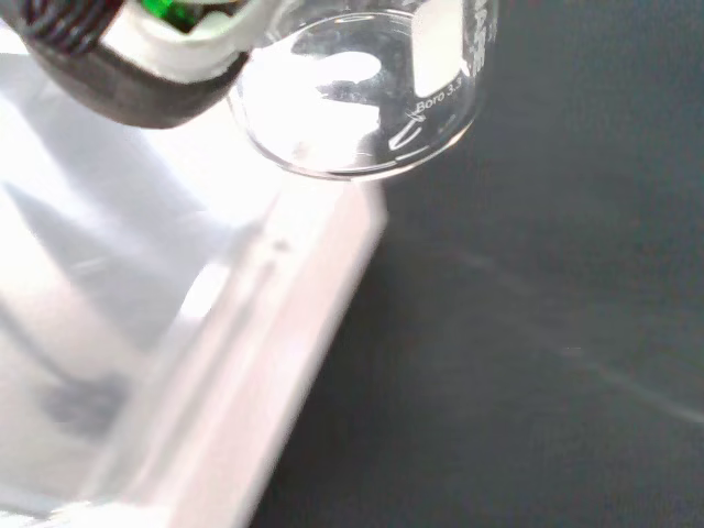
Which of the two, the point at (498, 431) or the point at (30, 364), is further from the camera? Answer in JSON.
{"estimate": "point at (30, 364)"}
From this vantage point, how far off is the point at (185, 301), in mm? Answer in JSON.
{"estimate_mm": 263}
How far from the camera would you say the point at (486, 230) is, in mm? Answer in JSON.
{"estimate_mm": 264}
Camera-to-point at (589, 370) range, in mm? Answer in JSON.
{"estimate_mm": 223}
